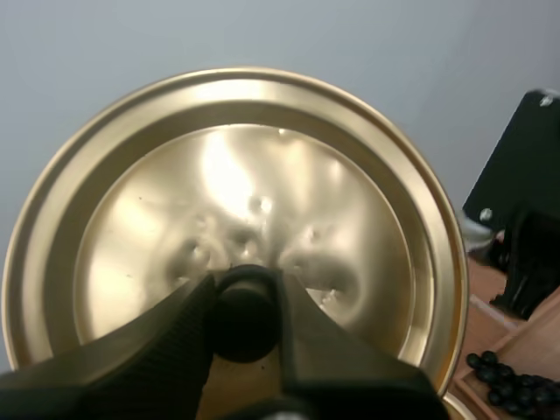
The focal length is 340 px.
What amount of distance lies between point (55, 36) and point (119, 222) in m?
0.23

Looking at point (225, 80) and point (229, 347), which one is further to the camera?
point (225, 80)

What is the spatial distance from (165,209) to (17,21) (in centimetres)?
24.3

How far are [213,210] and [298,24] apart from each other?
277mm

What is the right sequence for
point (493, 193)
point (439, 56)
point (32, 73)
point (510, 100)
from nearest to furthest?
point (493, 193) < point (32, 73) < point (439, 56) < point (510, 100)

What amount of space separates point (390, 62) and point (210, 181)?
1.127ft

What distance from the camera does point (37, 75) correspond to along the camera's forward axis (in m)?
0.28

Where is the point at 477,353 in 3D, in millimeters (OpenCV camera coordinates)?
(300, 227, 530)

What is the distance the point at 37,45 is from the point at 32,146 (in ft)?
0.27

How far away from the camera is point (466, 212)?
0.769ft

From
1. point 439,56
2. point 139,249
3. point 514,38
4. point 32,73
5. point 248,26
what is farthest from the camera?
point 514,38

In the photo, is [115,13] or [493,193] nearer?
[493,193]

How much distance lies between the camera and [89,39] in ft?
0.92

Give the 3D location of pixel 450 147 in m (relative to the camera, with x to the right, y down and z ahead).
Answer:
(0.244, -0.092, 0.505)

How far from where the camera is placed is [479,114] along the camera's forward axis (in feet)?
1.65

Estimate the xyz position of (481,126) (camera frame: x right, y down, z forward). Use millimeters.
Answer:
(298, -126, 515)

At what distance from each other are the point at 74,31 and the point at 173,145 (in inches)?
8.36

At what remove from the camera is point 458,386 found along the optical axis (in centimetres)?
49.0

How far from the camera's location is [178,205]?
144 millimetres

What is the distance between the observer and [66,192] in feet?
0.45

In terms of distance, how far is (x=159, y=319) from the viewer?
0.281 feet

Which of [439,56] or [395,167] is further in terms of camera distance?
[439,56]

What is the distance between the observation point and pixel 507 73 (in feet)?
1.61
